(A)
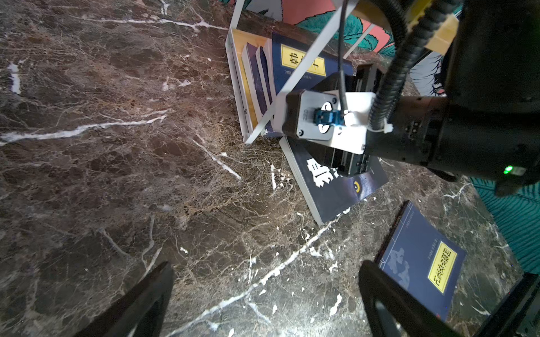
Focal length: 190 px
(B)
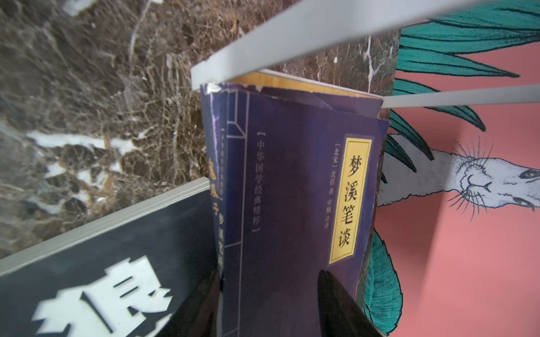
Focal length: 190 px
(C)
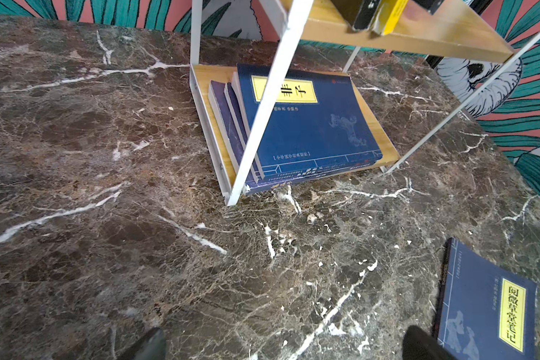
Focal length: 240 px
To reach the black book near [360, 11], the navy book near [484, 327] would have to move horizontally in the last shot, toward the left.
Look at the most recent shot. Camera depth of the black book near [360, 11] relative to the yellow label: closer.
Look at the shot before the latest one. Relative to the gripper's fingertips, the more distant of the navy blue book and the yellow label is the yellow label.
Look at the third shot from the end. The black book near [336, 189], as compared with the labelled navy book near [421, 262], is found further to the left in the image.
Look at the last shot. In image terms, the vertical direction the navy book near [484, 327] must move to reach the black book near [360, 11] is up.
